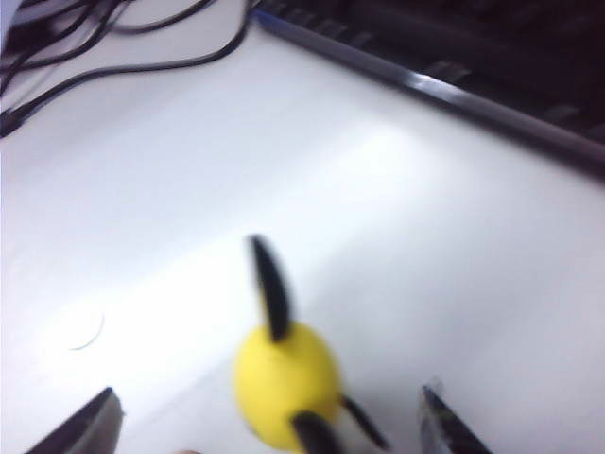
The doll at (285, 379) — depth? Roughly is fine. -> 0.11 meters
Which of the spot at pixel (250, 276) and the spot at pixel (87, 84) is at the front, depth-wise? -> the spot at pixel (250, 276)
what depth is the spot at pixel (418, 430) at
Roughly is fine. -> 0.14 meters
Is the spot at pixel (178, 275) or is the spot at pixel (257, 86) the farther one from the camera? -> the spot at pixel (257, 86)
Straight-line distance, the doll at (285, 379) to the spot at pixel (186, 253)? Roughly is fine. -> 0.10 meters
